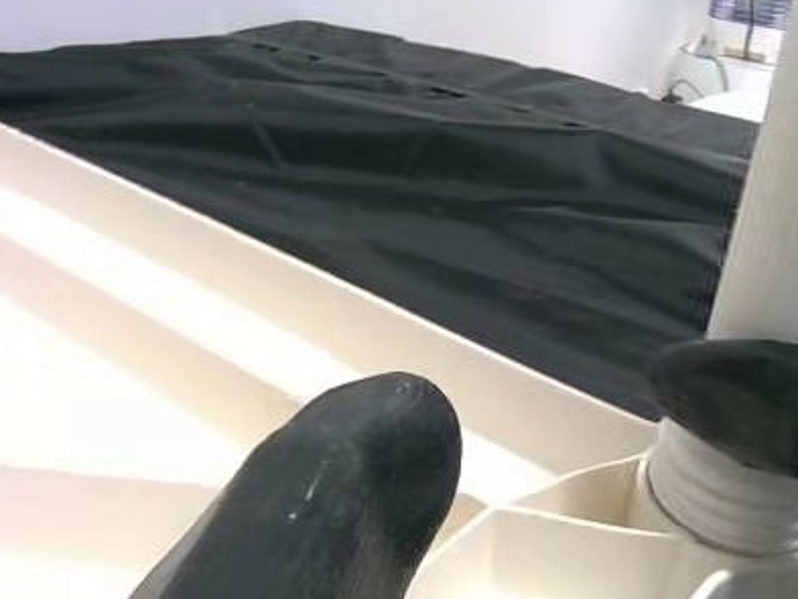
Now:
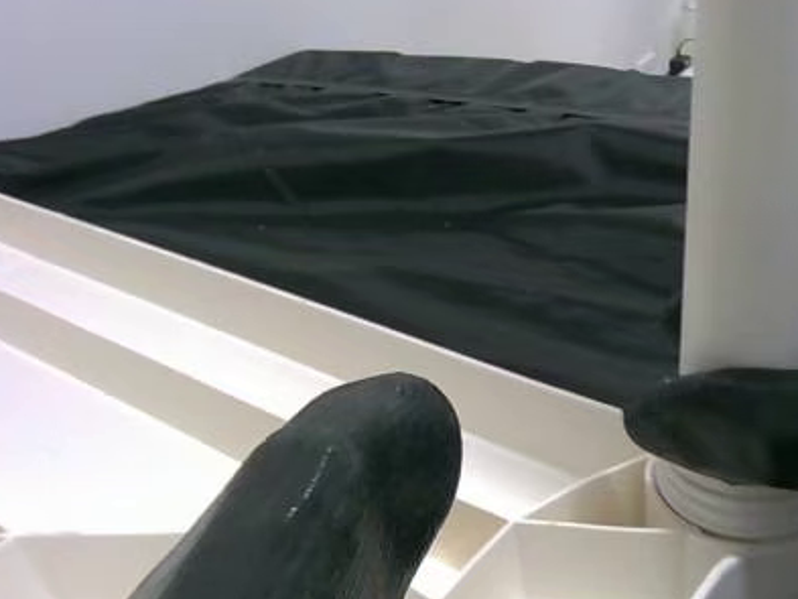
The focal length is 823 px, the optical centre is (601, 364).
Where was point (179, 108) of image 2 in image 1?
[167, 52]
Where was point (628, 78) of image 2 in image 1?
[634, 99]
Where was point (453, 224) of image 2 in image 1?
[448, 210]
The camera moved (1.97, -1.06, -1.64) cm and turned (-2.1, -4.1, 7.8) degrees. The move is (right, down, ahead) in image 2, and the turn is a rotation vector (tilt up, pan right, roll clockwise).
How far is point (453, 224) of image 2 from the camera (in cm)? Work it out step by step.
In image 1: (448, 210)
Lens distortion: small
With the camera's turn undone = (448, 210) rotated by (2.1, 4.1, -7.8) degrees = (486, 199)
Disparity in x = 486 - 453 = 33 px
Pixels from centre = 486 - 601 = -115 px
Depth = (focal length × move right - pixels from centre × move ahead) / disparity = (823 × 1.97 - (-115) × (-1.64)) / 33 = (1621.31 - 188.6) / 33 = 1432.71 / 33 = 43.4 cm
